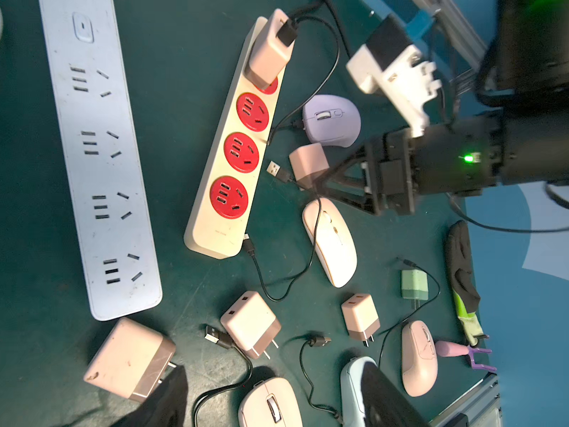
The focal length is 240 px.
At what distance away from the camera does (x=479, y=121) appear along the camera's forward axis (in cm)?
18.9

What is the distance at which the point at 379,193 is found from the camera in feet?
0.69

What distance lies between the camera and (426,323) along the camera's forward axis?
431 mm

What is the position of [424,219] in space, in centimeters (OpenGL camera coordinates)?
(27.1, -1.2, -47.8)

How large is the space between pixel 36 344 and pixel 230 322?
0.13 meters

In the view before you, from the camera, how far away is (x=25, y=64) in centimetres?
16.8

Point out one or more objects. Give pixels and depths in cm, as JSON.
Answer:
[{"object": "red-socket power strip", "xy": [233, 155], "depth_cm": 22.1}, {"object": "pink mouse", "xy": [270, 403], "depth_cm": 20.8}]

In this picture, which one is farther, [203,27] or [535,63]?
[203,27]

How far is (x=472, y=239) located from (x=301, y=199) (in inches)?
23.09

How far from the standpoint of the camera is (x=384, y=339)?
34.3cm

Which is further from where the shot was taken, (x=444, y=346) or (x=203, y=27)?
(x=444, y=346)

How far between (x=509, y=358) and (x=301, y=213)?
67.1 centimetres

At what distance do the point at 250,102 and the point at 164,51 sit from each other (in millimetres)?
89

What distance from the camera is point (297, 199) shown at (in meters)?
0.30

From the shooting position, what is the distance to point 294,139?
309mm

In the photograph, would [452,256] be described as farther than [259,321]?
Yes

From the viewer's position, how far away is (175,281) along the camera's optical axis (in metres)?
0.20

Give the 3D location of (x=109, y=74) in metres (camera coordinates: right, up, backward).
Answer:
(-0.126, 0.093, -0.173)
